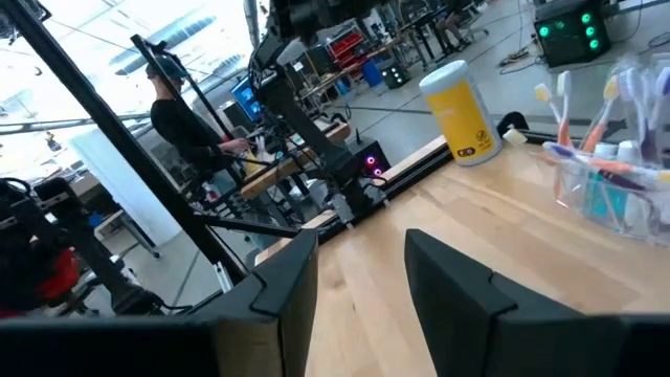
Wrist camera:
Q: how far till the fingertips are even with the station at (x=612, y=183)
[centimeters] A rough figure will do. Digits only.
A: 26
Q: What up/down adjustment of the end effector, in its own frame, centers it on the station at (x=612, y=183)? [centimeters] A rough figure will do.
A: down 8
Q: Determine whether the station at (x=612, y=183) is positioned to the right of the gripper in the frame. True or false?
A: true
